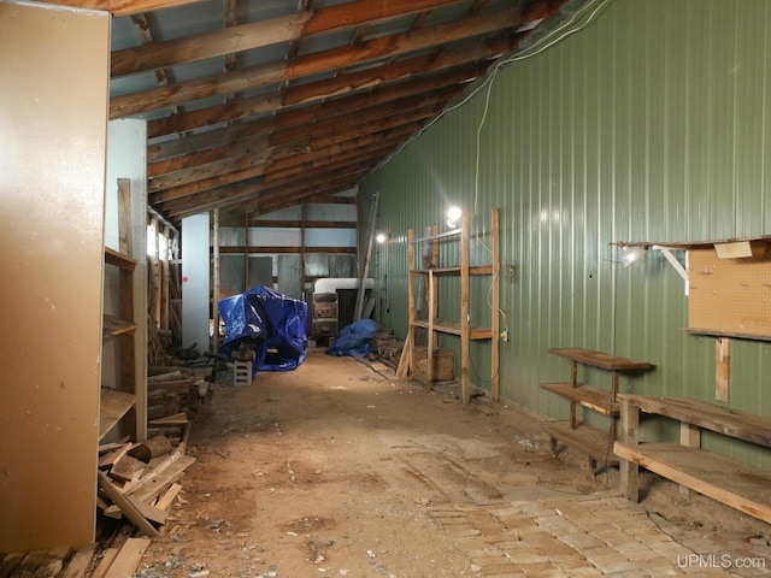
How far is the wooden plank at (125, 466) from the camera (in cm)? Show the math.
Edge pixels: (115, 463), (140, 476)
Physical size ≈ 17.8 cm
Size in pixels = sqrt((140 - 115)^2 + (476 - 463)^2) = 28 px
Focal length ≈ 530 px
Distance = focal length * physical size / size in pixels = 530 * 17.8 / 28 = 336.9 cm
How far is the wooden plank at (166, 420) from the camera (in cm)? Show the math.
Edge pixels: (149, 426), (188, 417)
Physical size ≈ 36.0 cm
Size in pixels = sqrt((188 - 149)^2 + (426 - 417)^2) = 40 px
Distance = focal length * physical size / size in pixels = 530 * 36.0 / 40 = 477.0 cm
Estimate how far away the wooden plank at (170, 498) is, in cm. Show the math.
Edge pixels: (177, 482), (160, 509)
Physical size ≈ 20.2 cm
Size in pixels = sqrt((177 - 160)^2 + (509 - 482)^2) = 32 px
Distance = focal length * physical size / size in pixels = 530 * 20.2 / 32 = 334.6 cm
